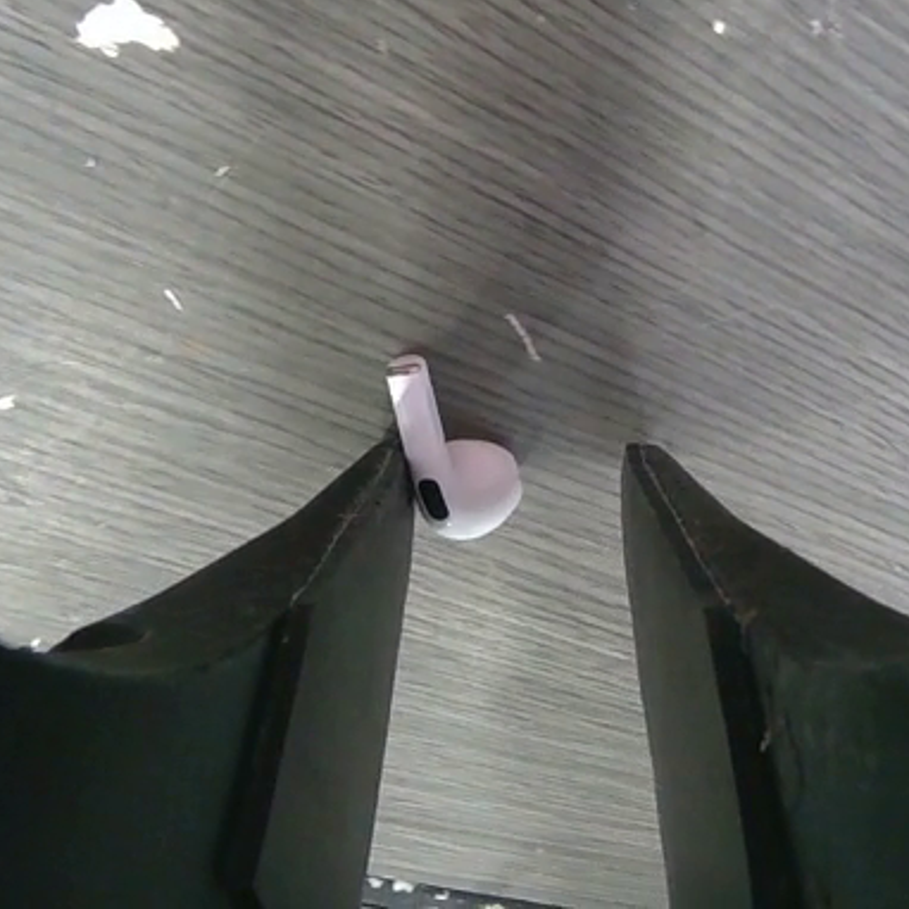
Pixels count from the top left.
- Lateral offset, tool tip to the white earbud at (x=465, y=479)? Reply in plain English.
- 8 millimeters left, roughly.
